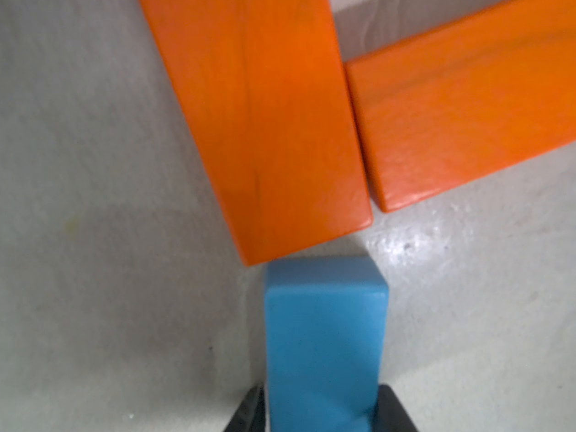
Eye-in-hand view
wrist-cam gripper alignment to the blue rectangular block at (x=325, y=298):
Left by 0.0 centimeters; up by 4.2 centimeters.
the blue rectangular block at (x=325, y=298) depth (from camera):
7.2 centimeters.
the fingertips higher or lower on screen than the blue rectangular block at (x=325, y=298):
Lower.
